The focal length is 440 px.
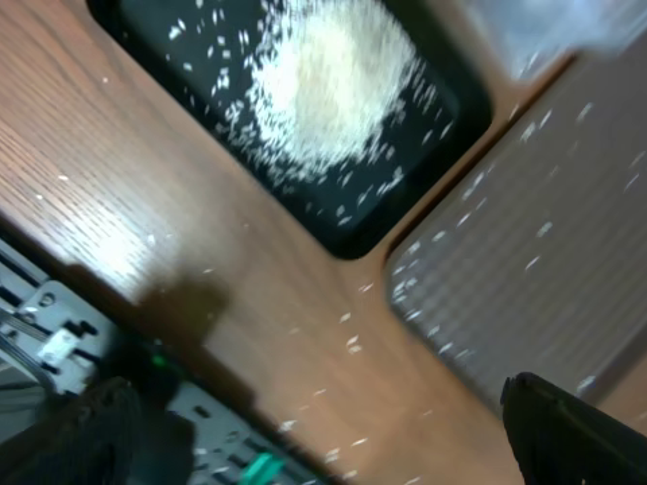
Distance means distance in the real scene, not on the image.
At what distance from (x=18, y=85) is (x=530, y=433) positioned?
1.219 ft

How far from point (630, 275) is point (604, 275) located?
34 millimetres

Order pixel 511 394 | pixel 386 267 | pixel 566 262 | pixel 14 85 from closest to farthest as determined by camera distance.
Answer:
1. pixel 511 394
2. pixel 14 85
3. pixel 386 267
4. pixel 566 262

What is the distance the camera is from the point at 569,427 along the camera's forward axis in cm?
7.1

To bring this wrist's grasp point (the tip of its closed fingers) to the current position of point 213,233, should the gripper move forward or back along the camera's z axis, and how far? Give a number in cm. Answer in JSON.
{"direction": "forward", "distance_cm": 26.3}

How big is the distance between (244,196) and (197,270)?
0.238ft

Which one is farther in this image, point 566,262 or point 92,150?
point 566,262

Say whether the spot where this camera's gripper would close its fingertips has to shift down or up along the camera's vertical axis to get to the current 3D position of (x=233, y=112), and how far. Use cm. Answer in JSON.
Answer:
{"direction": "up", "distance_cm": 13.6}

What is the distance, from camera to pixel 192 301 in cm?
36.3

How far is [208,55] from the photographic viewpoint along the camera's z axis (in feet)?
1.080

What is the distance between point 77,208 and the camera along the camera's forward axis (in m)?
0.330

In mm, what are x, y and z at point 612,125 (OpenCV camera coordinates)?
(283, -114, 428)

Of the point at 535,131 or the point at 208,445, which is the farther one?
the point at 535,131

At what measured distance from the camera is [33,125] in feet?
1.028

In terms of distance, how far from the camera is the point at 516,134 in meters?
0.403

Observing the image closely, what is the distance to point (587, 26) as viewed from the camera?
303 millimetres

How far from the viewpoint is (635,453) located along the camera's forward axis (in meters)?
0.062

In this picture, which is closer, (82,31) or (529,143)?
(82,31)

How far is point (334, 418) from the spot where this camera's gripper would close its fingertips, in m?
0.344

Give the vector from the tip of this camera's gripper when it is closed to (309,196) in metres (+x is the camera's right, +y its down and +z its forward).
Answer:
(-0.010, -0.073, 0.274)

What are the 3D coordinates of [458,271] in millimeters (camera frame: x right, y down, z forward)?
(128, 27, 414)

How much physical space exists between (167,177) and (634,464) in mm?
337

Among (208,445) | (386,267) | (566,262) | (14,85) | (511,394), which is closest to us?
(511,394)

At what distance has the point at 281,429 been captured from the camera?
40.1cm

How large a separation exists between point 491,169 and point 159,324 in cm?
32.2

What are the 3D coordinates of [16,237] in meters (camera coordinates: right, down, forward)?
(-0.230, -0.004, 0.323)

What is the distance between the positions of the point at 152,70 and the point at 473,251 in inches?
12.39
